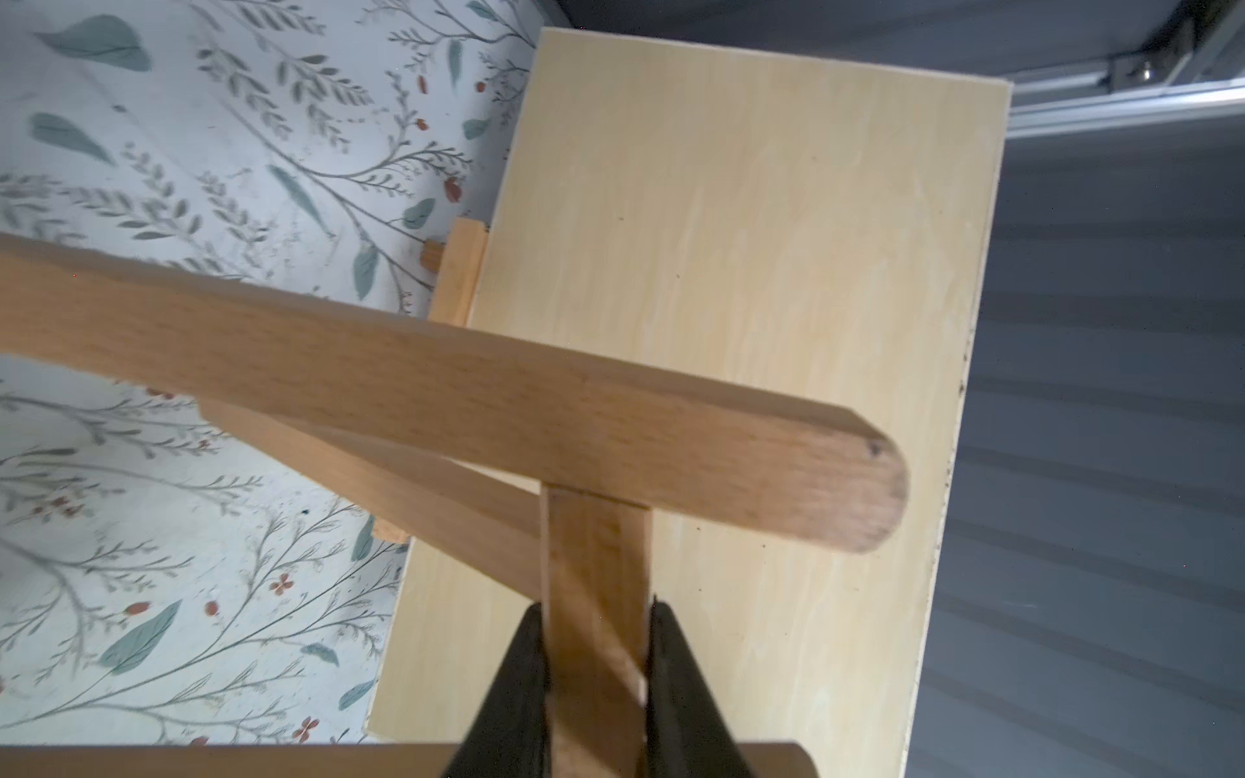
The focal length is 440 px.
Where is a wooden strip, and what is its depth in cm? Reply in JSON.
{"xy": [585, 646], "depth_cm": 7.4}
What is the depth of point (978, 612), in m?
0.351
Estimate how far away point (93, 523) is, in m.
0.196
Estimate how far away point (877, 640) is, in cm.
23.6
